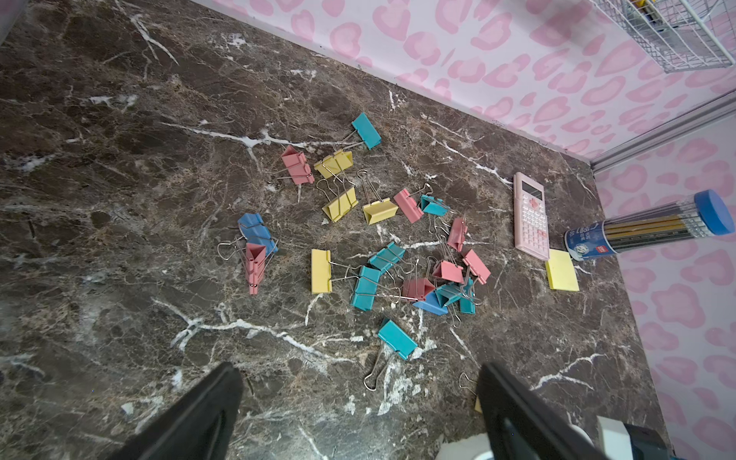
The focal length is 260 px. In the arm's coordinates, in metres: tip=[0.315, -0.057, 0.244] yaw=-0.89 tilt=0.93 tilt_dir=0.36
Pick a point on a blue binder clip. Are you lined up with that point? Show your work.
Blue binder clip: at (392, 334)
Spot straight below the gripper: (281, 354)
Offset right in the picture ≈ 0.139 m
Offset up in the picture ≈ 0.020 m
Picture right, in the arm's axes = (cos(yaw), sin(yaw)) = (cos(-0.89), sin(-0.89)) = (0.629, -0.777)
Picture up, in the arm's axes = (-sin(yaw), cos(yaw)) = (0.777, 0.629)
Move = offset right × picture right + offset up × picture up = 0.139 × (0.629, -0.777) + 0.020 × (0.777, 0.629) = (0.103, -0.095) m
Goal = tip + move = (0.315, -0.057) + (0.103, -0.095) = (0.418, -0.152) m
Length of the move = √(0.103² + (-0.095)²) = 0.140 m
Lined up (within 0.02 m)? 0.140 ≥ 0.02, so no
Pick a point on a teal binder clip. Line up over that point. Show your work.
Teal binder clip: at (369, 135)
Spot straight below the gripper: (281, 354)
Offset right in the picture ≈ 0.103 m
Offset up in the picture ≈ 0.303 m
Picture right, in the arm's axes = (cos(yaw), sin(yaw)) = (cos(-0.89), sin(-0.89)) = (0.629, -0.777)
Picture up, in the arm's axes = (-sin(yaw), cos(yaw)) = (0.777, 0.629)
Move = offset right × picture right + offset up × picture up = 0.103 × (0.629, -0.777) + 0.303 × (0.777, 0.629) = (0.300, 0.111) m
Goal = tip + move = (0.315, -0.057) + (0.300, 0.111) = (0.615, 0.054) m
Length of the move = √(0.300² + 0.111²) = 0.320 m
Already lined up (within 0.02 m)? 0.320 ≥ 0.02, so no
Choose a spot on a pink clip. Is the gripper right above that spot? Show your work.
Pink clip: at (471, 259)
Spot straight below the gripper: (281, 354)
Offset right in the picture ≈ 0.287 m
Offset up in the picture ≈ 0.128 m
Picture right, in the arm's axes = (cos(yaw), sin(yaw)) = (cos(-0.89), sin(-0.89)) = (0.629, -0.777)
Picture up, in the arm's axes = (-sin(yaw), cos(yaw)) = (0.777, 0.629)
Move = offset right × picture right + offset up × picture up = 0.287 × (0.629, -0.777) + 0.128 × (0.777, 0.629) = (0.280, -0.142) m
Goal = tip + move = (0.315, -0.057) + (0.280, -0.142) = (0.595, -0.199) m
Length of the move = √(0.280² + (-0.142)²) = 0.314 m
Lined up (within 0.02 m)? 0.314 ≥ 0.02, so no
